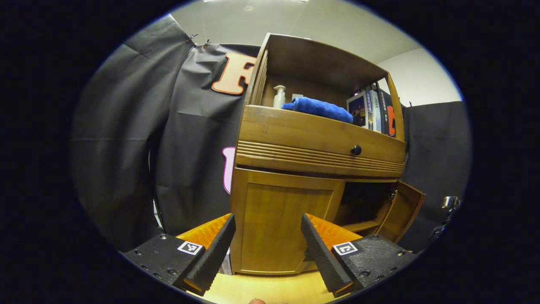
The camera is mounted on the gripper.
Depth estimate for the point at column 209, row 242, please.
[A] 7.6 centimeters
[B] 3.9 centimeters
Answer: [A] 7.6 centimeters
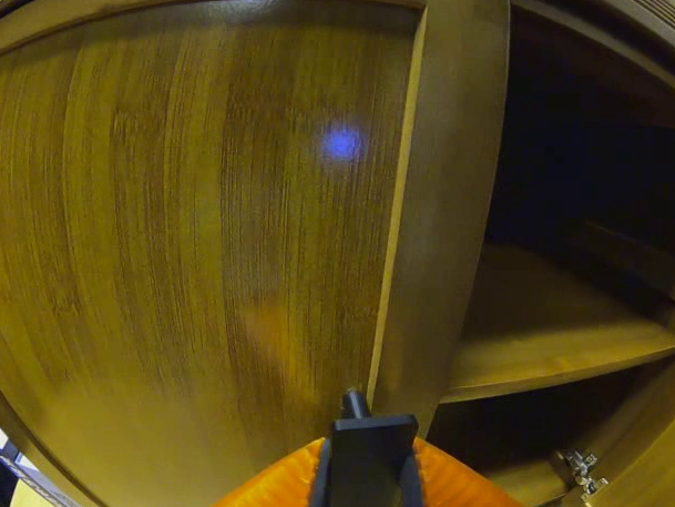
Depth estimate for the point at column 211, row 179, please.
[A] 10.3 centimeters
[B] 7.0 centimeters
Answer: [A] 10.3 centimeters
